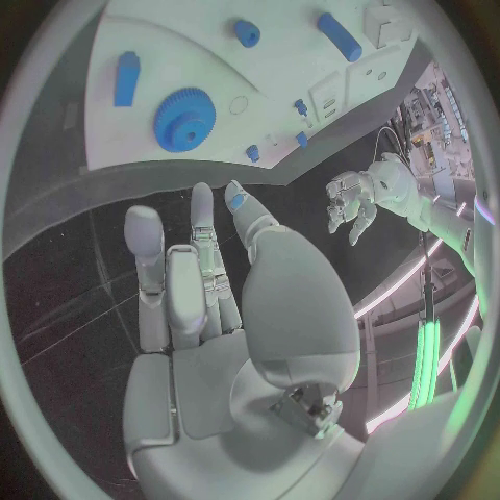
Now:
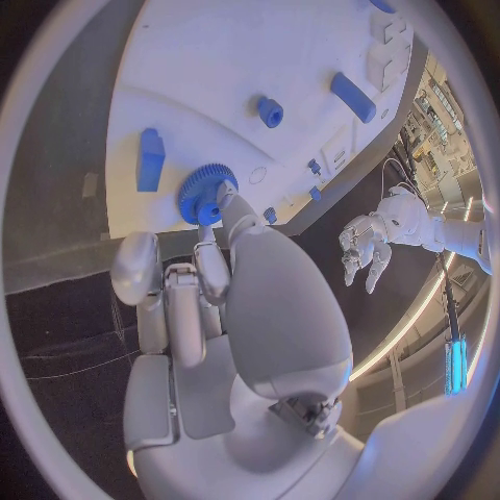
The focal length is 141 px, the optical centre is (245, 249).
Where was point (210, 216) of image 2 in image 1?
[186, 141]
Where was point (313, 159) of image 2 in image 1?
[300, 100]
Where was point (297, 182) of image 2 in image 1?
[282, 122]
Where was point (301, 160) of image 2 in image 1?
[287, 97]
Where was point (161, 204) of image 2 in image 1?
[138, 130]
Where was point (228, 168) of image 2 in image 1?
[206, 93]
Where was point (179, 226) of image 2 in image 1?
[155, 152]
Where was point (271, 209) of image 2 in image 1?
[254, 147]
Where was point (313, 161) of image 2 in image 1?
[300, 102]
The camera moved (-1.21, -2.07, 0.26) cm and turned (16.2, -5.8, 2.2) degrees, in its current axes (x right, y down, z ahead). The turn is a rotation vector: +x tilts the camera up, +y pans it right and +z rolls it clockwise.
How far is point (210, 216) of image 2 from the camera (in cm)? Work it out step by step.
Same point in image 1: (186, 141)
Lens distortion: too large to triangulate
Depth ≈ 12.9 cm
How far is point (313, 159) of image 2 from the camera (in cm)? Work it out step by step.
Same point in image 1: (300, 100)
Lens distortion: too large to triangulate
Depth ≈ 18.3 cm
